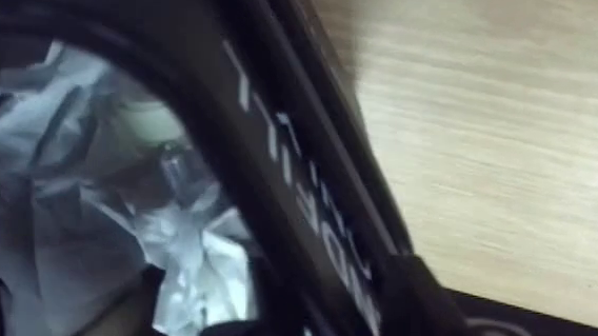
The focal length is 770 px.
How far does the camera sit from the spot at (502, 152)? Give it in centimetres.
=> 43.0 centimetres
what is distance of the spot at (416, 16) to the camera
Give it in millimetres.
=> 395 millimetres
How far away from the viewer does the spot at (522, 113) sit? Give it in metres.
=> 0.419 metres
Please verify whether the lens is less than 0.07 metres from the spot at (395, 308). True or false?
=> false
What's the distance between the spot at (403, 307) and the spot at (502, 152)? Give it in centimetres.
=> 28.5 centimetres
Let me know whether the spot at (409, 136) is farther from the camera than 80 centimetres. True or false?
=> false
